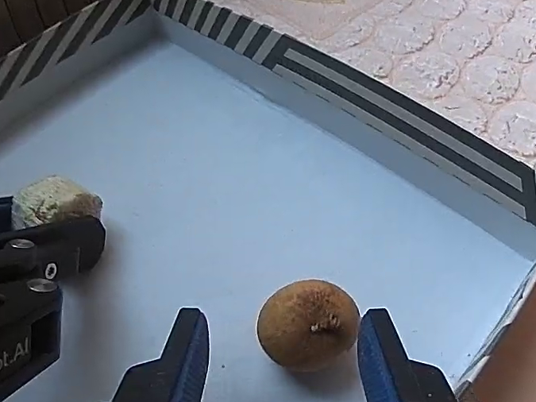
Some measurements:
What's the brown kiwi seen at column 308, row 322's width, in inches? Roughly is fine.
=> 1 inch.
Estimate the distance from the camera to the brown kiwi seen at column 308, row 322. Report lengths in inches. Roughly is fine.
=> 5 inches.
